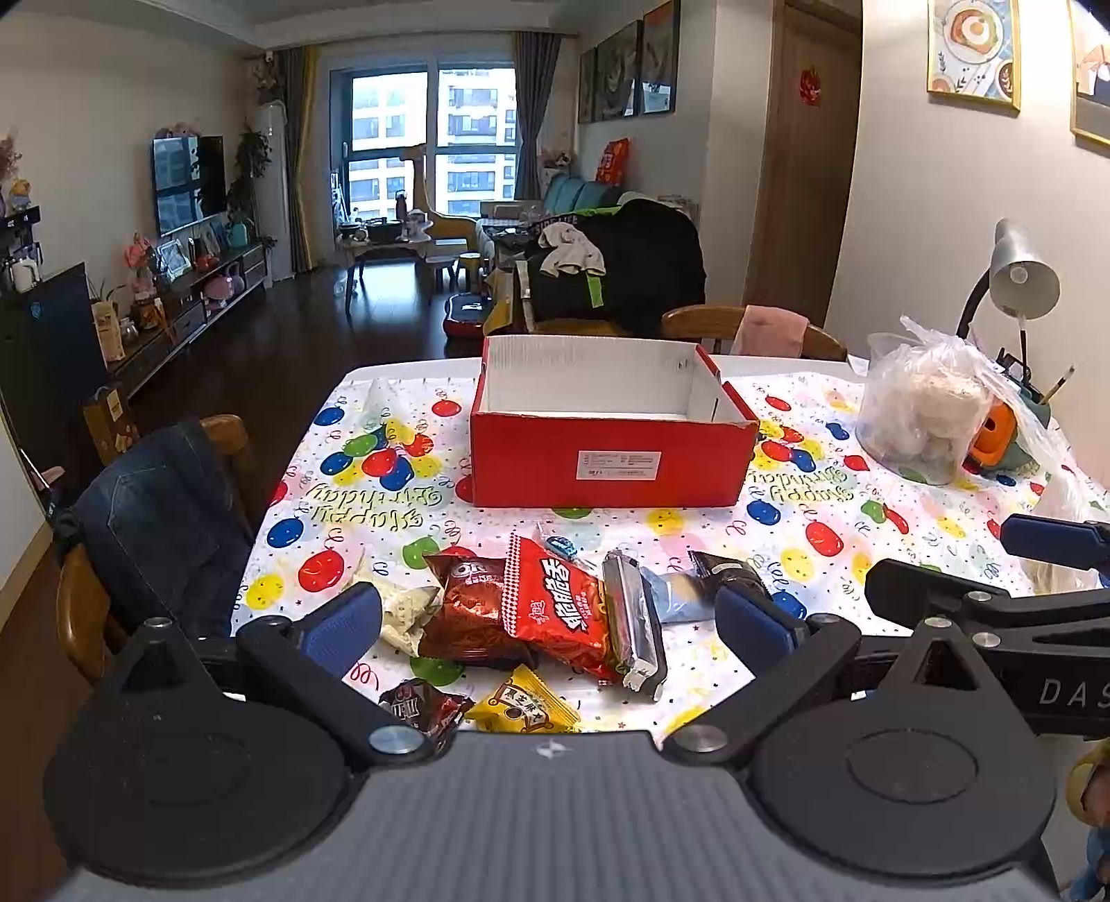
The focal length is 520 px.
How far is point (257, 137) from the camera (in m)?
3.300
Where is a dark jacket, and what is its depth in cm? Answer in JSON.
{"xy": [159, 524], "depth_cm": 49.0}
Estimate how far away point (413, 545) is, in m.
0.472
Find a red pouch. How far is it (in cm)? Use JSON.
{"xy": [553, 608], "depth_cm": 35.0}
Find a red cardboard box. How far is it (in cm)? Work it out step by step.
Position in the image: (576, 421)
Opposite edges: (471, 421), (757, 421)
Size in pixels = 757 - 471 = 286 px
Actual size ≈ 27.5 cm
Distance from the camera = focal length * actual size / size in pixels = 520 * 27.5 / 286 = 50.0 cm
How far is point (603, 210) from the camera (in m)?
2.145
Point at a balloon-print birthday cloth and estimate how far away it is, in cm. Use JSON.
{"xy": [375, 486], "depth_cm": 54.2}
